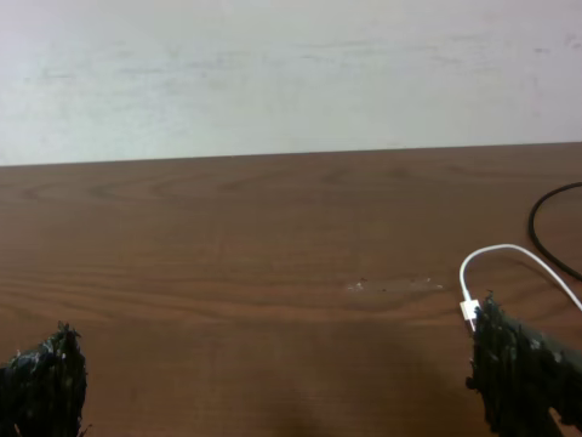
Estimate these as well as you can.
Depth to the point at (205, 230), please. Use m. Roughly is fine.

0.45 m

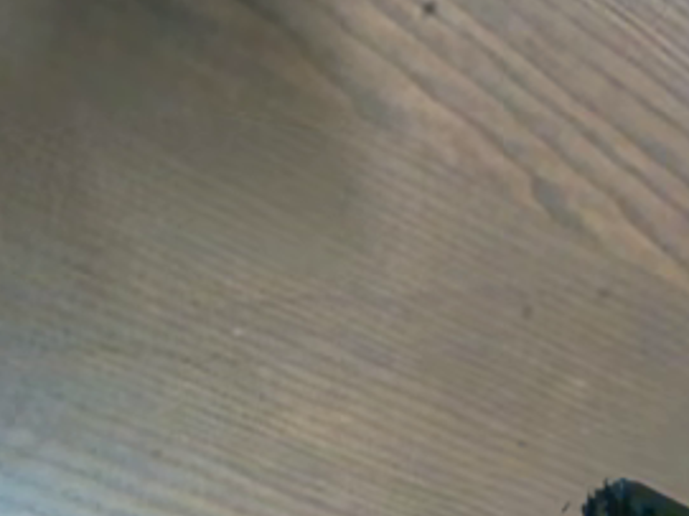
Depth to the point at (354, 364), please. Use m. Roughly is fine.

0.28 m

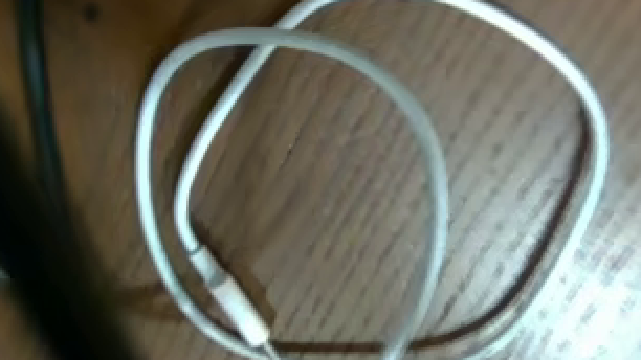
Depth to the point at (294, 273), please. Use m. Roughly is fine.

0.15 m

